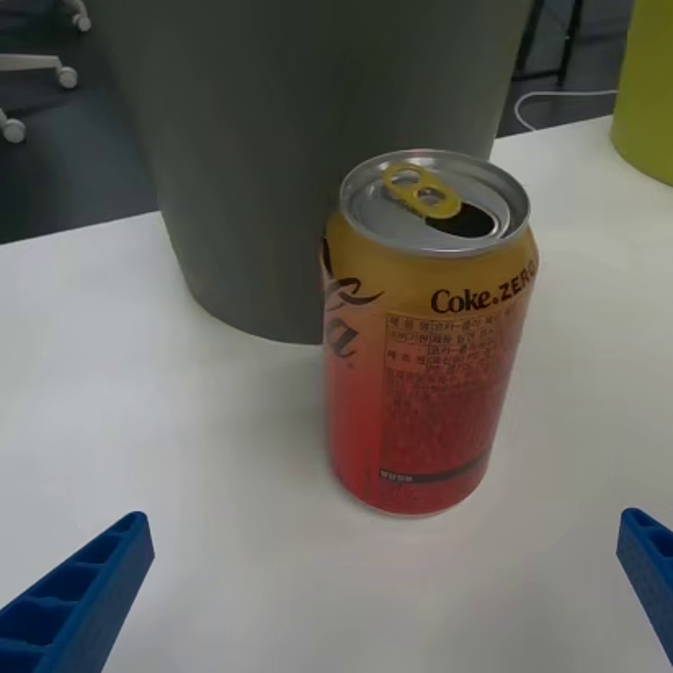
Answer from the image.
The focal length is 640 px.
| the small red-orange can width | 62 mm |
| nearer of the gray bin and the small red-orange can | the small red-orange can |
